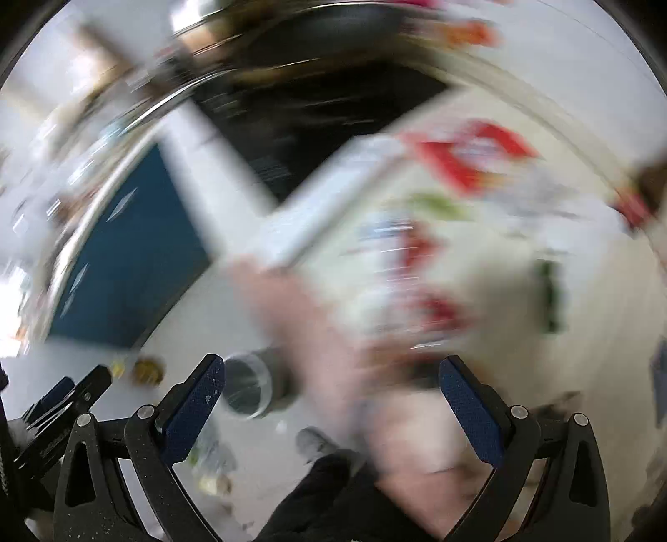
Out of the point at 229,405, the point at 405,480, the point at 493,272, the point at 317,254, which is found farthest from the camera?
the point at 229,405

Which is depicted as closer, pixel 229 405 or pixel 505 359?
pixel 505 359

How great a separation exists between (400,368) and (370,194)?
18.5cm

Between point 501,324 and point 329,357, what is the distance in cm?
17.1

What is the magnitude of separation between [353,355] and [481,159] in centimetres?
27.4

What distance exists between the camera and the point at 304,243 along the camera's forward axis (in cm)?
28.0

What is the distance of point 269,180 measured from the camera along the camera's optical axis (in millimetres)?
320

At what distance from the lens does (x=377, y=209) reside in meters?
0.268

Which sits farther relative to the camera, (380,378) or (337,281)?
(337,281)

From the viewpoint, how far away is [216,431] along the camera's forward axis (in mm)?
1055

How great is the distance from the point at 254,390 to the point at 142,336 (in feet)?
2.983

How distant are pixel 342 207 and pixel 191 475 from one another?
1522 mm

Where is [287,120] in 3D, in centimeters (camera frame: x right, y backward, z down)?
(-6.9, -34.7, -25.5)

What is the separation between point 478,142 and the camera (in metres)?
0.258

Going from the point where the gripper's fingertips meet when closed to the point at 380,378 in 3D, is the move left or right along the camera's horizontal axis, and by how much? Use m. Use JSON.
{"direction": "right", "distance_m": 0.045}

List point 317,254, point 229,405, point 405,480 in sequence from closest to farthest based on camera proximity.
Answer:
point 405,480, point 317,254, point 229,405

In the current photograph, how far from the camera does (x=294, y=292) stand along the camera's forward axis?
26.8 centimetres

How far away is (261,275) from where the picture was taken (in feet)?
0.931

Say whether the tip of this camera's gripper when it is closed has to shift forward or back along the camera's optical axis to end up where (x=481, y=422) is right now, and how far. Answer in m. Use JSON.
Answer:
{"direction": "back", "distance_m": 0.060}

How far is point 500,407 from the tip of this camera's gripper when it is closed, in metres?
0.085

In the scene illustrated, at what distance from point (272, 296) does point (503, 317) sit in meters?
0.238

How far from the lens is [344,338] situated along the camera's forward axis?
24.2cm

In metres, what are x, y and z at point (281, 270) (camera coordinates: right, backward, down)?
(-0.054, -0.279, -0.013)

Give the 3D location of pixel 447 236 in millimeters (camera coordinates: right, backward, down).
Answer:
(118, -242, -46)

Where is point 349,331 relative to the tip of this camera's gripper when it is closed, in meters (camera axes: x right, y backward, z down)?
(0.017, -0.113, 0.010)

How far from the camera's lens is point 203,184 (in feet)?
1.214

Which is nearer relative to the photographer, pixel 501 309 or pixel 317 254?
pixel 501 309
